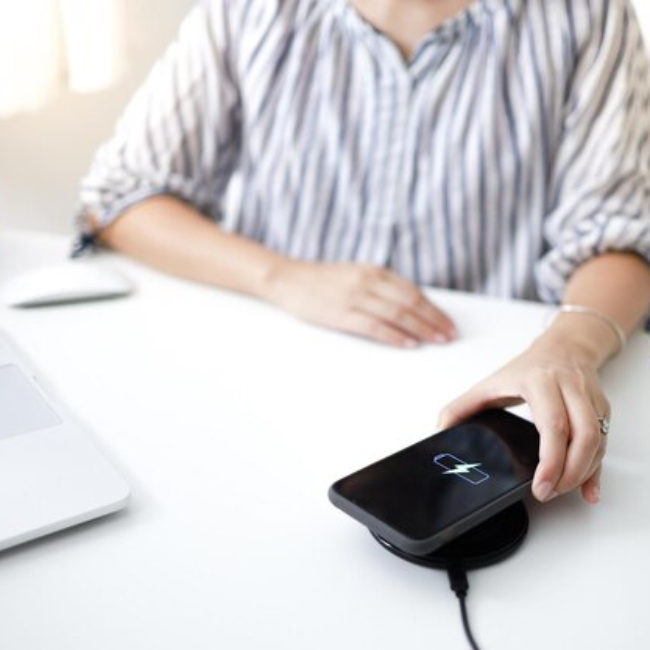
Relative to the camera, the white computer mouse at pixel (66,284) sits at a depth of 118 cm.
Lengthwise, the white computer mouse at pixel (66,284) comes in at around 10 cm.
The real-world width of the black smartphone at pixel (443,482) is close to 6 cm.
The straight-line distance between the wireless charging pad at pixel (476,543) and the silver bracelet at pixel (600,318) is 29 cm.
